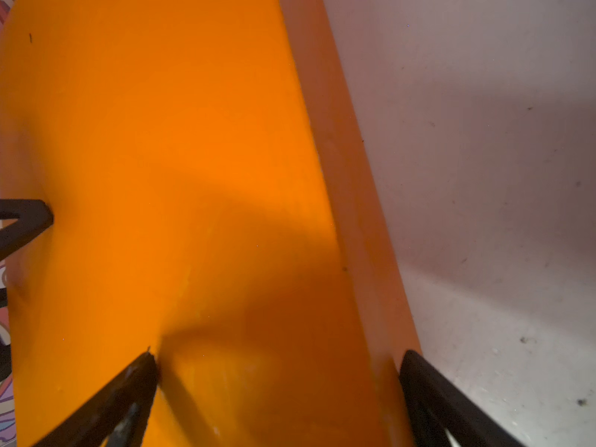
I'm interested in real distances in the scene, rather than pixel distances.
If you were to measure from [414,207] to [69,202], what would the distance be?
199 millimetres

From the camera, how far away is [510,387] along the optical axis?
14.2 cm

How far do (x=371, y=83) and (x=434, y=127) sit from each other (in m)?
0.051

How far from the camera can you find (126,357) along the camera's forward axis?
0.103 m

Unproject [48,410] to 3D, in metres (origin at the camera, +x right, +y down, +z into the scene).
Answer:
(-0.147, 0.103, 0.137)

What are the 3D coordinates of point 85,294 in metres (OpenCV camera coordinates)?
(-0.107, 0.033, 0.118)

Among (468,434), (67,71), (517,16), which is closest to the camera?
(468,434)

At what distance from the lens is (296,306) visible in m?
0.069

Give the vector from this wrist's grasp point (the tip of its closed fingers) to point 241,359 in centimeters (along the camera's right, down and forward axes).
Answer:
(-1.2, -1.0, -1.6)

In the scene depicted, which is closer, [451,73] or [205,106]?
[205,106]

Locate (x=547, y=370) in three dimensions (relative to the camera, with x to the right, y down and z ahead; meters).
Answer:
(0.126, 0.070, 0.137)

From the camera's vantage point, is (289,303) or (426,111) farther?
(426,111)

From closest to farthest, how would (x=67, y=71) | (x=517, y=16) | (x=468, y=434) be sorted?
(x=468, y=434) < (x=67, y=71) < (x=517, y=16)

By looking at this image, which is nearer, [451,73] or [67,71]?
[67,71]

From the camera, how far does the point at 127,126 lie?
0.097 meters

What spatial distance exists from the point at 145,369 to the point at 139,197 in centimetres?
5.9

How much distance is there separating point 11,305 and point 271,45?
0.256m

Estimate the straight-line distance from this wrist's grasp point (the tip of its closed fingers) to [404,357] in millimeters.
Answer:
45

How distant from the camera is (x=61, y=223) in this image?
0.431 ft

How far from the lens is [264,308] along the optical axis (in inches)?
2.88

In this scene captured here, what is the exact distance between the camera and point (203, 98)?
0.078 metres

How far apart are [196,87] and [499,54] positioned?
16.8 centimetres

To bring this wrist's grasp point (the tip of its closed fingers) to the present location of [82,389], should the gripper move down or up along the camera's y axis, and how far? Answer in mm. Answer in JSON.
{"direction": "down", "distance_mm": 28}

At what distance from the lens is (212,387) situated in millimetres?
84

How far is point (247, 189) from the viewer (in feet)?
0.237

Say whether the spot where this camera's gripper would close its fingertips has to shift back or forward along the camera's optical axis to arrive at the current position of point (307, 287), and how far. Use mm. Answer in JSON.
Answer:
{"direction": "back", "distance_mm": 27}

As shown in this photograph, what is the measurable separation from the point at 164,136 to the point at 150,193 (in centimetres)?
2.1
